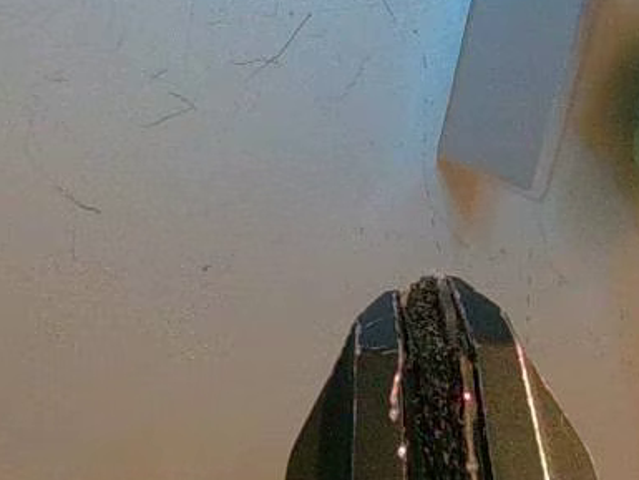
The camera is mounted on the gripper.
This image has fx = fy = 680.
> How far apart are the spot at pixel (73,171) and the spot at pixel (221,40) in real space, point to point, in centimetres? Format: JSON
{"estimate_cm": 5.9}
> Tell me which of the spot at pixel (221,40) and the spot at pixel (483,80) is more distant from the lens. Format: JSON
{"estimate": "spot at pixel (483,80)"}
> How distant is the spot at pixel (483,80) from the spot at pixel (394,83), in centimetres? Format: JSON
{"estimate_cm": 3.5}
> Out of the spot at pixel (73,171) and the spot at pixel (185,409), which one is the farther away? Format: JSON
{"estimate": "spot at pixel (185,409)"}
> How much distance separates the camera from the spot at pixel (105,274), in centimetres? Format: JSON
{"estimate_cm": 21.8}
